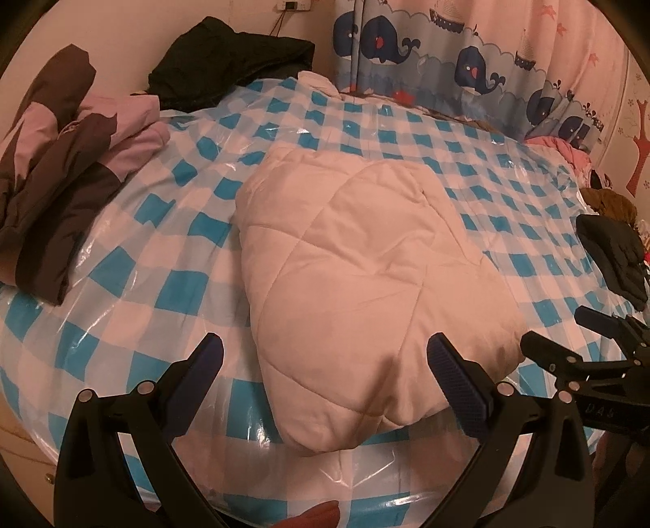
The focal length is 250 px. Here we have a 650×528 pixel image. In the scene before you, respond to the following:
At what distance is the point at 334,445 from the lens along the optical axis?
0.406 ft

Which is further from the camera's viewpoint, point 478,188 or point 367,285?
point 478,188

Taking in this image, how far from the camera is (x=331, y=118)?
62.1 cm

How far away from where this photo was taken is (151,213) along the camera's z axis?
293mm

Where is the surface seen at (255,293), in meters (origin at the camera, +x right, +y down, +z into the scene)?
(-0.052, 0.021, 0.188)

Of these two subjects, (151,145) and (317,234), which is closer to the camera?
(317,234)

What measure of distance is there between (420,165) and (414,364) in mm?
234

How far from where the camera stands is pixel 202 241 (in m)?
0.304

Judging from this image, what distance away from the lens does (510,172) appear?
0.624m

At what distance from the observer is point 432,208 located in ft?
0.751

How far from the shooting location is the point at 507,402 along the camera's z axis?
5.5cm

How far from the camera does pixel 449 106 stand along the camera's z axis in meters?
0.824

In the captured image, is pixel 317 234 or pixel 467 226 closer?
pixel 317 234

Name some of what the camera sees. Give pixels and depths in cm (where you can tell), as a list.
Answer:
- whale-print curtain (447, 65)
- dark garment (614, 260)
- black garment (228, 57)
- blue-and-white checked bed cover (171, 293): 24.6 cm
- white quilted padded garment (362, 280): 17.3 cm

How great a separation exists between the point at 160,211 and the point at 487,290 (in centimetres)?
40.6

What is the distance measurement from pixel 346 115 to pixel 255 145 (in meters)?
0.317

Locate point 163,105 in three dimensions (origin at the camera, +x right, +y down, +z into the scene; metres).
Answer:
(-0.399, -0.404, 0.440)

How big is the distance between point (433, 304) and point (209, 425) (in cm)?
21.1
